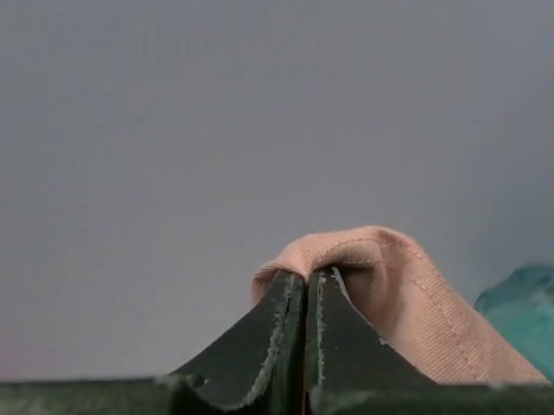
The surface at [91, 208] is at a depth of 0.65 metres.
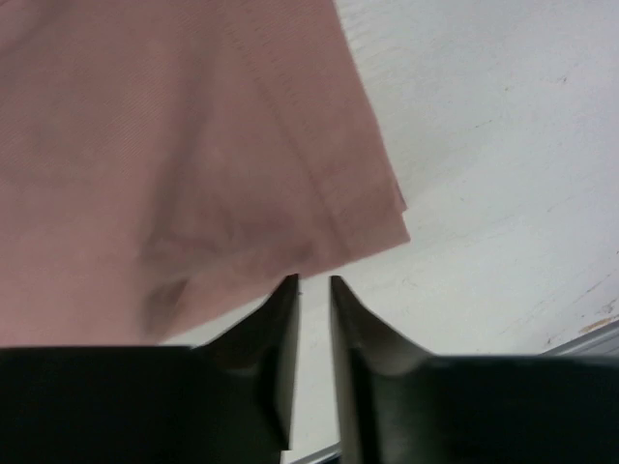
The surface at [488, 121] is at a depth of 0.15 metres.
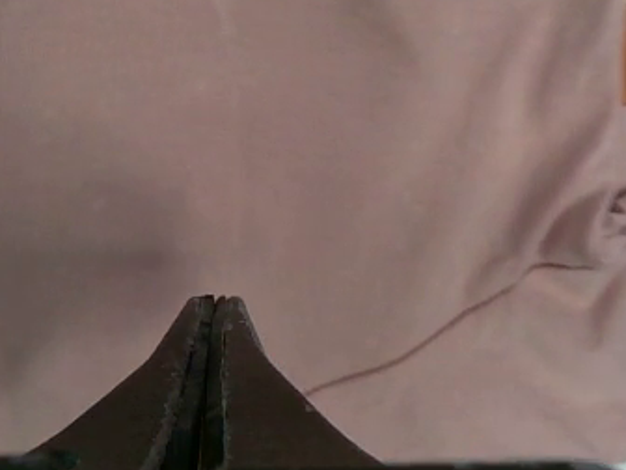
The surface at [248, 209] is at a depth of 0.17 metres.
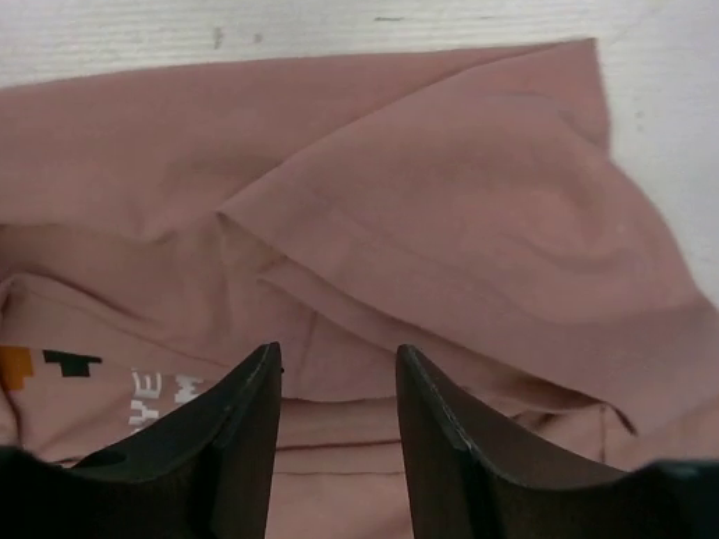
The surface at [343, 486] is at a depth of 0.25 metres.
